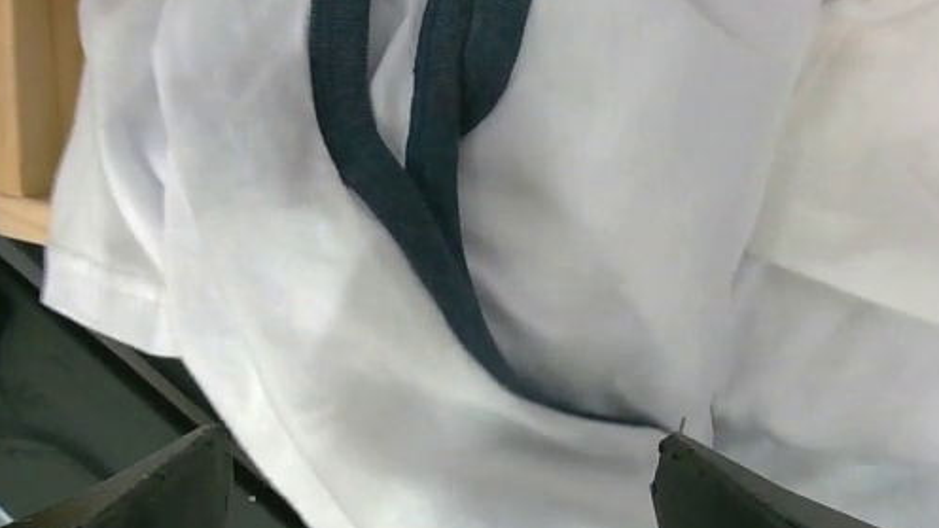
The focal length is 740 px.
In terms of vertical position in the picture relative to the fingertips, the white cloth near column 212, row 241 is further up.
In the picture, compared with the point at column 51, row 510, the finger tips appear higher.
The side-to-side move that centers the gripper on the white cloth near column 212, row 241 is 6cm to the left.
